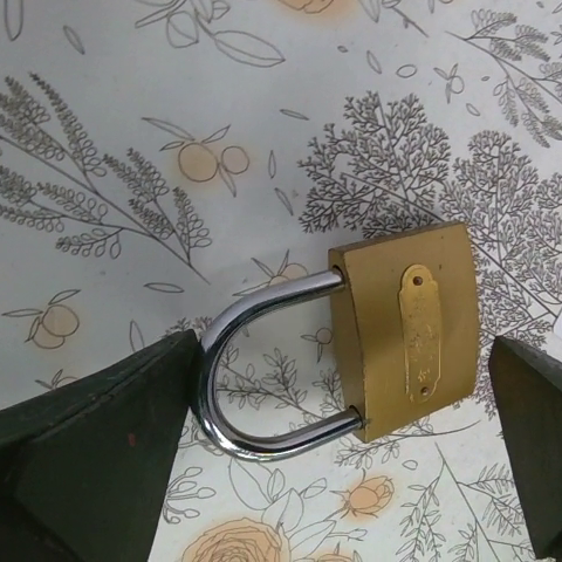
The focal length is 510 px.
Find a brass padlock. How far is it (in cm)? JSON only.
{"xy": [396, 281], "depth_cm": 16.0}
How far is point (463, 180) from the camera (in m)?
0.184
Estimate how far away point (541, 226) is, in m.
0.203
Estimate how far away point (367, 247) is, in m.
0.157
